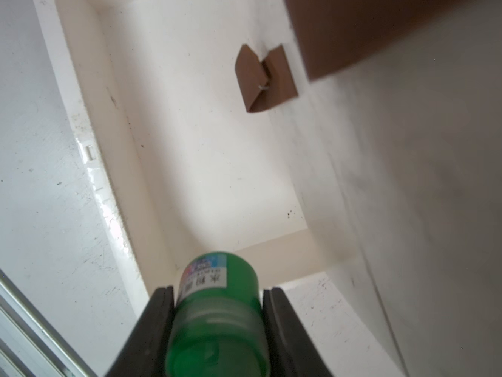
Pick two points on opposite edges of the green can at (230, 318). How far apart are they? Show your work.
Actual size ≈ 2.6 cm
Opposite edges: (174, 318), (261, 318)
Apparent size = 261 - 174 = 87 px
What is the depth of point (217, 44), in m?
0.236
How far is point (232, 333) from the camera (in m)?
0.069
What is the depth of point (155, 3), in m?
0.235
